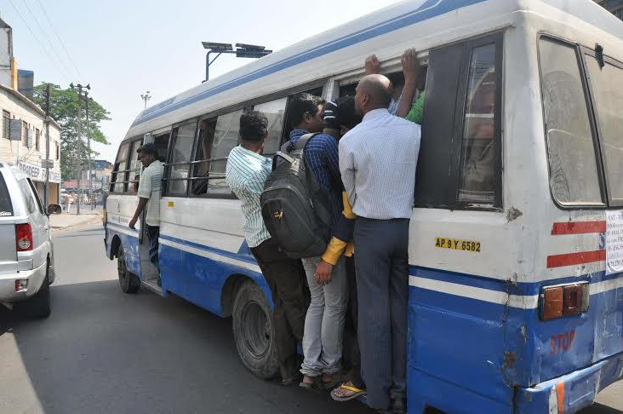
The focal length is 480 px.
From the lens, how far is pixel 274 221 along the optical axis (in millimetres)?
2930

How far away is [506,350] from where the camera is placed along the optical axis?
215 cm

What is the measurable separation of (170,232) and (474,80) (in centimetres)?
407

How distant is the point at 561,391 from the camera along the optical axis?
2.18 metres

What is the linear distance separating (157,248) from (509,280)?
4784 millimetres

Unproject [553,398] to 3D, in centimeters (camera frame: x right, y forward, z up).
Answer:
(108, 213, -85)

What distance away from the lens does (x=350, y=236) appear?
2891 millimetres

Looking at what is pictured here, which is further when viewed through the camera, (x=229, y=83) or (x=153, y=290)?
(x=153, y=290)

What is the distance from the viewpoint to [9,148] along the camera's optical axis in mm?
26216

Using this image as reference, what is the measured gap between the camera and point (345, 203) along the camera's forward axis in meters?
2.88

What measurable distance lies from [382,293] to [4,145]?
28432 millimetres

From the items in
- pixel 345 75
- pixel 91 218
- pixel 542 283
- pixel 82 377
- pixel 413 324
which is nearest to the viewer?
pixel 542 283

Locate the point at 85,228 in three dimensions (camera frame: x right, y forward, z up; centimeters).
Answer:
(-1048, 2223, -101)

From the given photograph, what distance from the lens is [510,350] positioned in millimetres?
2142

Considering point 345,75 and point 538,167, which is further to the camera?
point 345,75

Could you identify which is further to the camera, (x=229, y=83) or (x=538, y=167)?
(x=229, y=83)

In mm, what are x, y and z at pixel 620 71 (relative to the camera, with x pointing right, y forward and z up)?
(1826, 2837, 803)

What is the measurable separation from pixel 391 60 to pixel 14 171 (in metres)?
4.81

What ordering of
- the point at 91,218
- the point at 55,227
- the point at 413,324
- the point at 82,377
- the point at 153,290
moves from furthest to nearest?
the point at 91,218, the point at 55,227, the point at 153,290, the point at 82,377, the point at 413,324

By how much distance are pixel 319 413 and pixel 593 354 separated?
1.90 m

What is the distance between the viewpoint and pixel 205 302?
4754 mm

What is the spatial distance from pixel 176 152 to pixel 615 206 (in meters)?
4.44

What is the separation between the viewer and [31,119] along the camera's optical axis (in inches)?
1173
